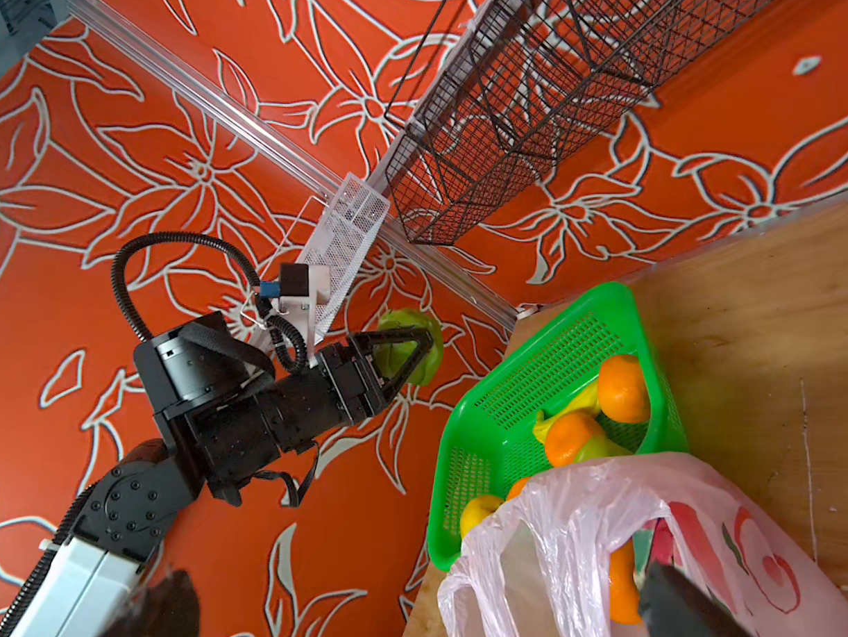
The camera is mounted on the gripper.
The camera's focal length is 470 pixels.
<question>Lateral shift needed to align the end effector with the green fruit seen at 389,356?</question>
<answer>It's 2.7 cm to the left.</answer>
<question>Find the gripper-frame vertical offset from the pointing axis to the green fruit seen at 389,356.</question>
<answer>The gripper should go 13.5 cm down.</answer>
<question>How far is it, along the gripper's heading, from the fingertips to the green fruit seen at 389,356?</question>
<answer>31.7 cm.</answer>
